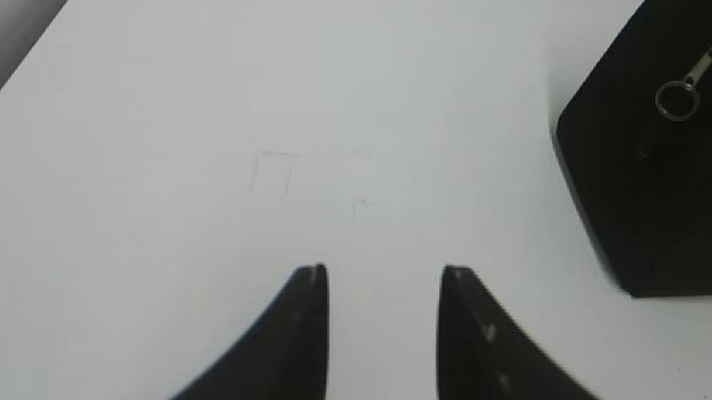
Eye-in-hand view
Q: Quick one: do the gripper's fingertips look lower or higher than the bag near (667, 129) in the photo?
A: lower
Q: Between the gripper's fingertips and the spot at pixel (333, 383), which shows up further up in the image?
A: the gripper's fingertips
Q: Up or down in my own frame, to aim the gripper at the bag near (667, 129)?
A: down
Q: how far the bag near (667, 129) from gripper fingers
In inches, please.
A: 12.7 in
